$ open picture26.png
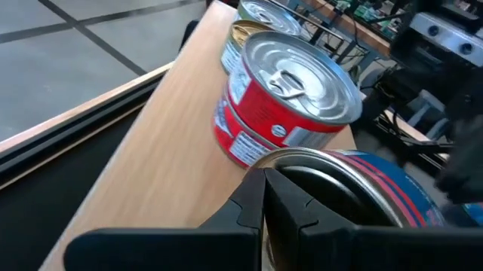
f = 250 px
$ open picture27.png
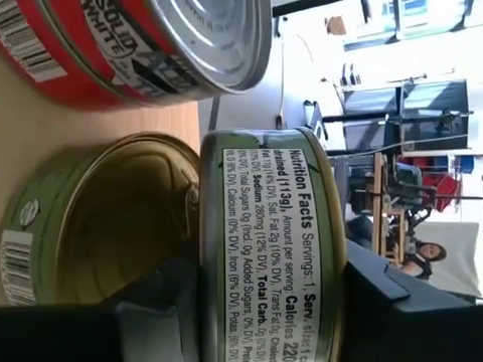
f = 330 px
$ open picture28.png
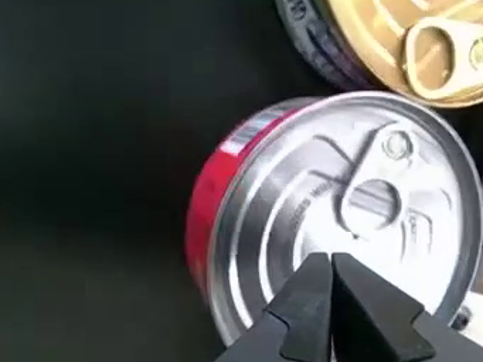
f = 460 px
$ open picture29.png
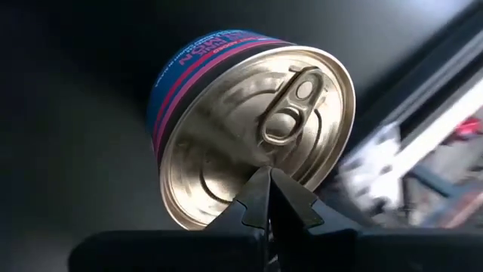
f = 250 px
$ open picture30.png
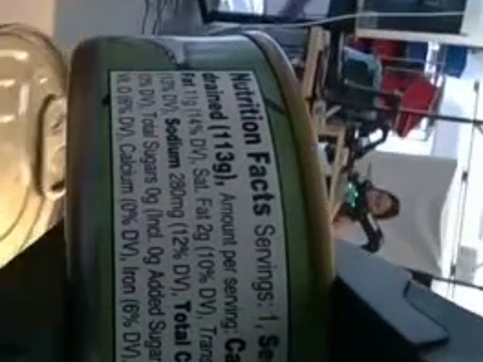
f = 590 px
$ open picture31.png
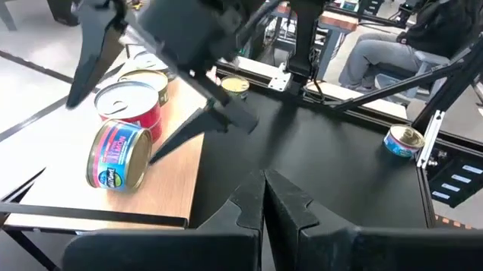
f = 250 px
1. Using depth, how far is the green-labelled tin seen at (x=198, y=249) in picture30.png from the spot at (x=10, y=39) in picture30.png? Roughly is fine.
9 cm
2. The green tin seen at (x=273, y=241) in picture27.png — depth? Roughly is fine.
8 cm
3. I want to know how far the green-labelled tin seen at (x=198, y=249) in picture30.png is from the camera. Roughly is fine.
8 cm
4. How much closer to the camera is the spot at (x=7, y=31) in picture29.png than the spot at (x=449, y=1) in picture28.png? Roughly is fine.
5 cm
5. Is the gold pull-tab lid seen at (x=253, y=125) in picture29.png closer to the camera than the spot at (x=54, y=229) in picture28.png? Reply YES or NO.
YES
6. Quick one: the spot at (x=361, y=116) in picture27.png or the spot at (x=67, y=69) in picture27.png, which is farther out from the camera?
the spot at (x=361, y=116) in picture27.png
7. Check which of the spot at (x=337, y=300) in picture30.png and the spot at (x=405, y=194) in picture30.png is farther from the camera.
the spot at (x=405, y=194) in picture30.png
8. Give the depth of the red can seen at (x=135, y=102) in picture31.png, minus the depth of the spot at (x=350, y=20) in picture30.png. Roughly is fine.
-295 cm
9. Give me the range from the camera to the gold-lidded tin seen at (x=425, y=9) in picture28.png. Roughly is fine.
12 cm
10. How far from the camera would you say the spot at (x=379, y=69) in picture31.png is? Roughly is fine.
201 cm
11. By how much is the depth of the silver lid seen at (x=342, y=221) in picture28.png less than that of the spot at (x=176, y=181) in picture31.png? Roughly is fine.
22 cm
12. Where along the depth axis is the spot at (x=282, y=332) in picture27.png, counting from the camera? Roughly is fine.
7 cm
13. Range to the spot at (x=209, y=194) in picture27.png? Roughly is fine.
8 cm
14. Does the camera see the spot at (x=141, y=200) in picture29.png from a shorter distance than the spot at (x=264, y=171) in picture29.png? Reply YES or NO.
NO
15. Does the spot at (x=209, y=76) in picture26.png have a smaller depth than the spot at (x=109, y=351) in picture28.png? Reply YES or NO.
NO
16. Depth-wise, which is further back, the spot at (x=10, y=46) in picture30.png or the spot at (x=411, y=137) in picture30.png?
the spot at (x=411, y=137) in picture30.png
